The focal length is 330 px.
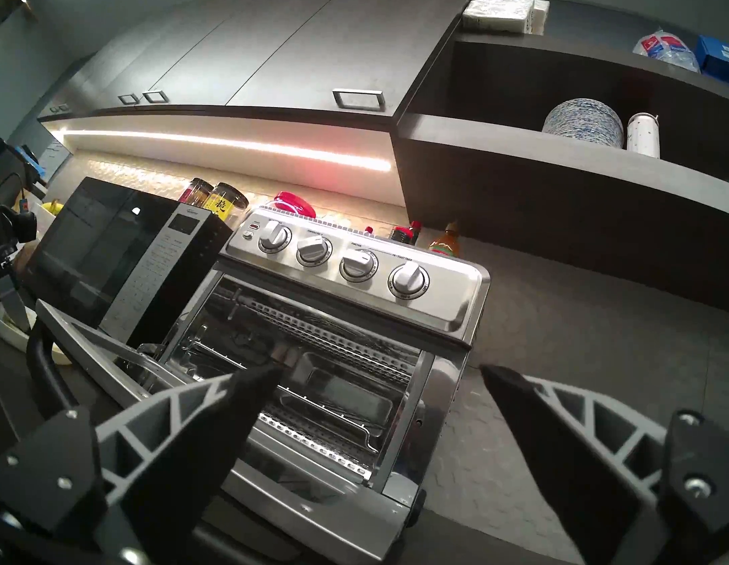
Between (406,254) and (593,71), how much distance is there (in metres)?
0.69

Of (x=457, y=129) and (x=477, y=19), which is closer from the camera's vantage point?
(x=457, y=129)

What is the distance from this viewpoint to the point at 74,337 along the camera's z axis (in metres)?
0.25

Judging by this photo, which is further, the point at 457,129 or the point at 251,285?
the point at 457,129

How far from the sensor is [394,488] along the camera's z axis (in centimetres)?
31.5

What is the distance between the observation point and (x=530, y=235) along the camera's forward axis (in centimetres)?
70.7

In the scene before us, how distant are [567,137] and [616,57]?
338mm

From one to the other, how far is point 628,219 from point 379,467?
0.60 m

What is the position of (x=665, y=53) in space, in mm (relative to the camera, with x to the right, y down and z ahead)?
(750, -580, 590)

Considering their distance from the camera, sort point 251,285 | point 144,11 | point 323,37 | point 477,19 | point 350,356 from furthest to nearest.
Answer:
point 144,11
point 323,37
point 477,19
point 251,285
point 350,356

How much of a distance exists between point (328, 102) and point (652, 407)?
927mm

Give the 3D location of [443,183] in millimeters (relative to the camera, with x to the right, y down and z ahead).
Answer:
(169, -214, 687)

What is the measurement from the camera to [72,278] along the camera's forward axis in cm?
55.7

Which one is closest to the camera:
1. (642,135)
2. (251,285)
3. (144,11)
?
(251,285)

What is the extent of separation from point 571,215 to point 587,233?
0.200ft

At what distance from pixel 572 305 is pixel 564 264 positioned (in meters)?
0.11

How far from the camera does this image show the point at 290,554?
16.0cm

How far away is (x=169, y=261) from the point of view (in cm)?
49.8

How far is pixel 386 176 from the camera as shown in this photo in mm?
800

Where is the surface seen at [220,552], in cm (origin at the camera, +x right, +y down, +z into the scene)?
(-8.0, 14.7, 15.4)

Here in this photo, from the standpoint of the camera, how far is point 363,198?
95.0 centimetres

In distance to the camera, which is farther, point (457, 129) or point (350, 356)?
point (457, 129)

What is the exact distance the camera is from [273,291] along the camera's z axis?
458 mm
